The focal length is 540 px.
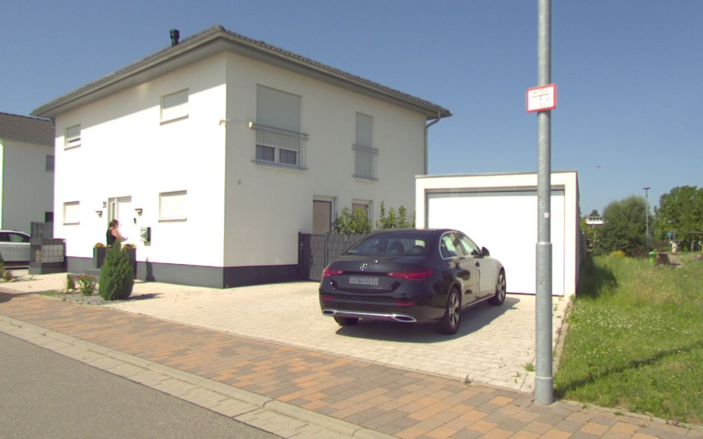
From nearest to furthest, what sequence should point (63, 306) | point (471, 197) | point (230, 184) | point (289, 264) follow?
point (63, 306)
point (471, 197)
point (230, 184)
point (289, 264)

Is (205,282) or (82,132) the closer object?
(205,282)

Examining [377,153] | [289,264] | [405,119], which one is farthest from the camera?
[405,119]

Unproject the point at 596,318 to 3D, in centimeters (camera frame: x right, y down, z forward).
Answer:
(379, 150, 849)

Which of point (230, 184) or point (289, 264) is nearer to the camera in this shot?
point (230, 184)

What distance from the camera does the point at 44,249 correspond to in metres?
18.4

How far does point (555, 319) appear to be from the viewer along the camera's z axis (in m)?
8.28

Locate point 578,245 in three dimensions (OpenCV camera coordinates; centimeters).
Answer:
(448, 49, 1084)

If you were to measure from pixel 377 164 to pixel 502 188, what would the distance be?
6486 millimetres

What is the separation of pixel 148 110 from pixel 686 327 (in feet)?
44.8

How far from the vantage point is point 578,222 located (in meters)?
10.9

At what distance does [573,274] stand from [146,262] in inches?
439

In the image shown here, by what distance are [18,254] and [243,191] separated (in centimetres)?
1383

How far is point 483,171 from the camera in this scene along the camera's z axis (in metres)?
11.5

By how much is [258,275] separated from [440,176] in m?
5.20

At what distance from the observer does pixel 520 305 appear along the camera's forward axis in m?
9.77

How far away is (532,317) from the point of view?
8.36m

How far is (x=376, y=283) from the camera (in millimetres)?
7010

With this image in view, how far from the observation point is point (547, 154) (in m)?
4.52

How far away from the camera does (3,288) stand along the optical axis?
46.5 feet

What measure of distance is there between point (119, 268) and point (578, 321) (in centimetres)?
894

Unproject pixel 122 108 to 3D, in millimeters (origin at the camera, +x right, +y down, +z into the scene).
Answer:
(-7033, -3314, 16243)
